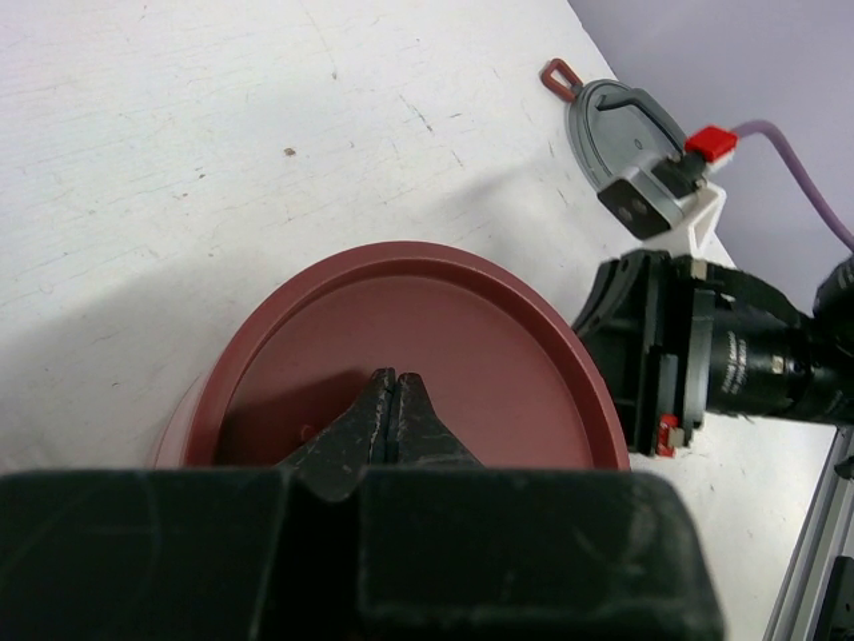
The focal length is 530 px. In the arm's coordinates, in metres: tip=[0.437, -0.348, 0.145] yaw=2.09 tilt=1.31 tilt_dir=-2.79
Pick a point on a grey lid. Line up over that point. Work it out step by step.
Grey lid: pixel (606, 139)
Going straight down, the gripper lands at: (267, 444)
Error right in the picture: about 0.258 m
Error up in the picture: about 0.280 m
Picture right, in the arm's axes = (cos(yaw), sin(yaw)) = (cos(2.09), sin(2.09)) = (-0.496, 0.868)
Picture up, in the arm's axes = (-sin(yaw), cos(yaw)) = (-0.868, -0.496)
Move = error right * picture right + error up * picture up = 0.258 * (-0.496, 0.868) + 0.280 * (-0.868, -0.496) = (-0.371, 0.085) m
New position = tip + move = (0.437, -0.348) + (-0.371, 0.085) = (0.066, -0.263) m
Length of the move = sqrt((-0.371)^2 + 0.085^2) = 0.381 m
Already lined up (within 0.02 m)? 0.381 >= 0.02, so no
